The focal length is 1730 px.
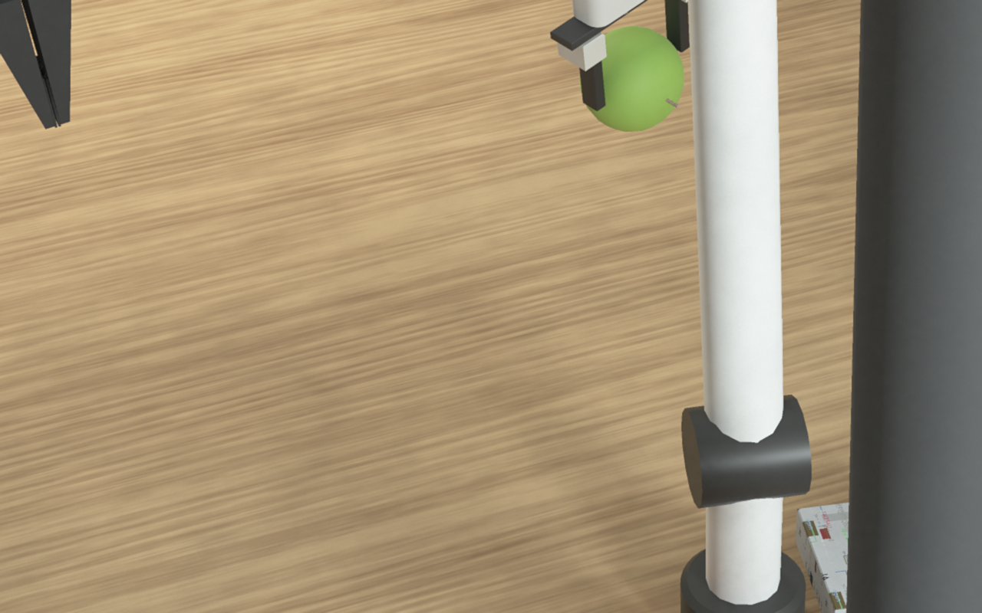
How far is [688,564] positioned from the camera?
40.01 inches

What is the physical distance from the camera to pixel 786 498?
1105 millimetres

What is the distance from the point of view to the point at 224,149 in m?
1.527

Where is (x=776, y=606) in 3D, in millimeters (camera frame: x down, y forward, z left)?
(170, 981, -162)

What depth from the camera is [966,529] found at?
2.082 ft

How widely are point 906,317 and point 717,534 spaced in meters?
0.396

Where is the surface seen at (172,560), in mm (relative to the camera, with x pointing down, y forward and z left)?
(161, 1099, 202)

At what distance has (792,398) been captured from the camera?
94.0cm

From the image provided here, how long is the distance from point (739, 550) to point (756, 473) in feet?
0.202

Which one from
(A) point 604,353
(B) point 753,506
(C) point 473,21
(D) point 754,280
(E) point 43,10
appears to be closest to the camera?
(E) point 43,10

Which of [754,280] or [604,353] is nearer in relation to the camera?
[754,280]

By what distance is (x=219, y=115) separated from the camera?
1.580 m

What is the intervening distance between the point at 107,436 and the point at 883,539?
69.5 centimetres

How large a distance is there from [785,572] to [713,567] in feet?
0.163

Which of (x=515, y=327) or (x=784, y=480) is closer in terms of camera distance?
(x=784, y=480)

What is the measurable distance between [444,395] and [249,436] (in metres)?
0.138

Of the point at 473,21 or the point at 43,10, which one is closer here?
the point at 43,10

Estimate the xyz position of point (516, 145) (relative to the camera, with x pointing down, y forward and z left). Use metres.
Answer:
(-0.139, 1.498, -0.022)

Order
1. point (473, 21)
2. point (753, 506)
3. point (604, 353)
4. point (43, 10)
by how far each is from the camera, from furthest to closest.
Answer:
point (473, 21), point (604, 353), point (753, 506), point (43, 10)

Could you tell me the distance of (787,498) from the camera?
110.5cm

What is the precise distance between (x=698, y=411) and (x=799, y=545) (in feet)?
0.565

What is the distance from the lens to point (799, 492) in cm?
93.5

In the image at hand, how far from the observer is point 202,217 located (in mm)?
1437
